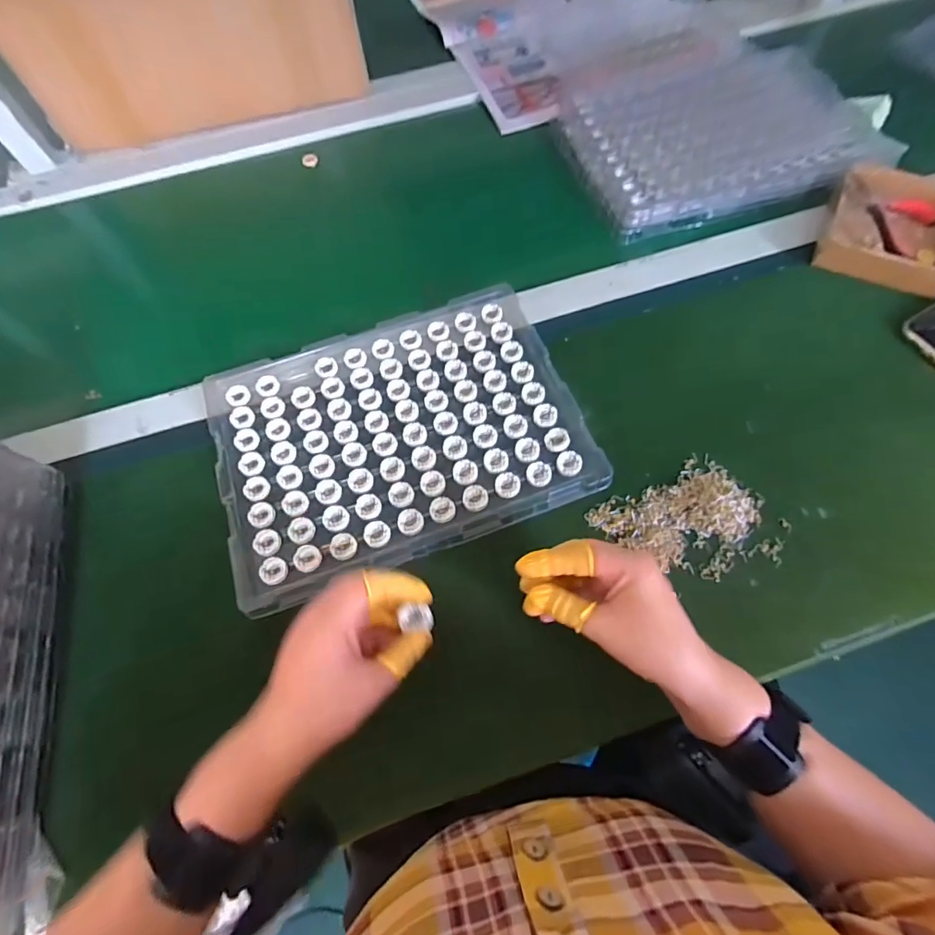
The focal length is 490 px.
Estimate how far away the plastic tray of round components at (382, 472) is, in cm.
48.0
